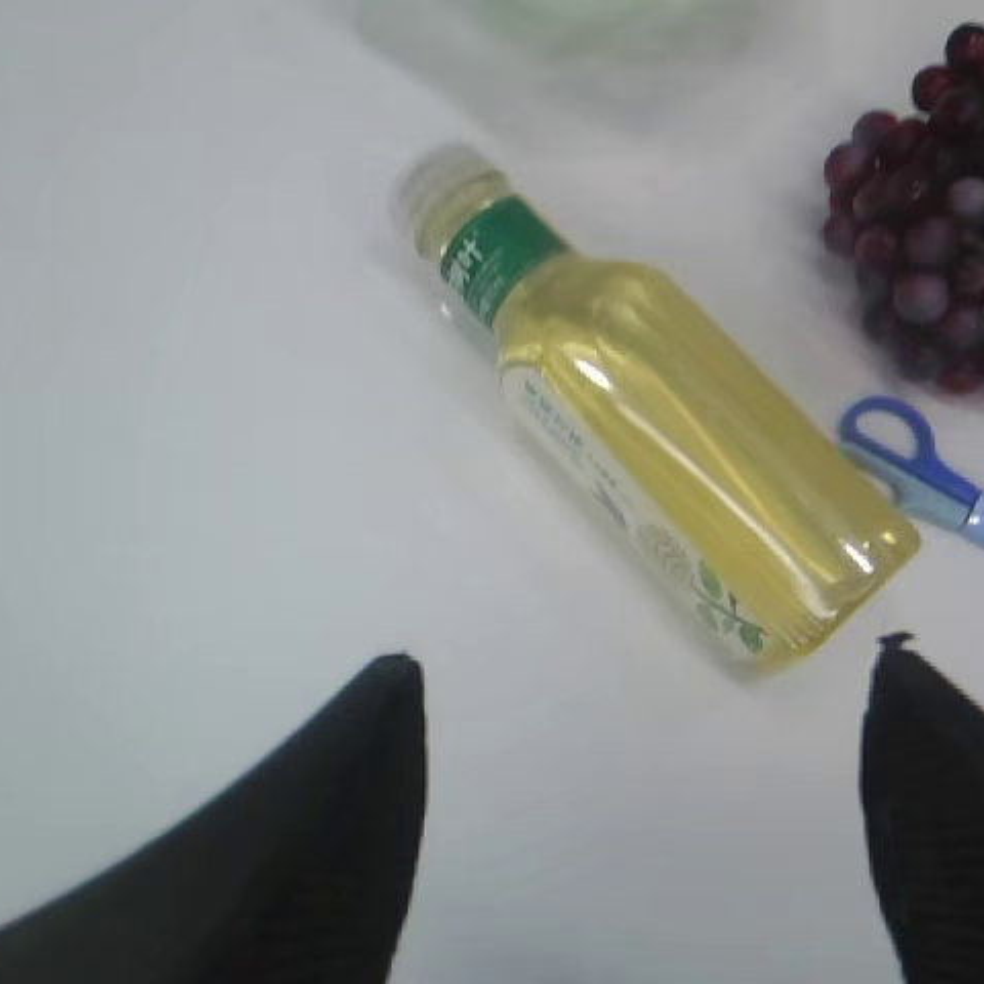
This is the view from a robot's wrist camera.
Q: If a cursor that belongs on the blue scissors sat on the bottle @ <755, 521> instead, which way would it be off, left or right?
A: Left
Q: Which side of the bottle @ <755, 521>, left or right as the camera sees it, would you poke so that it slides farther from the blue scissors?
A: Right
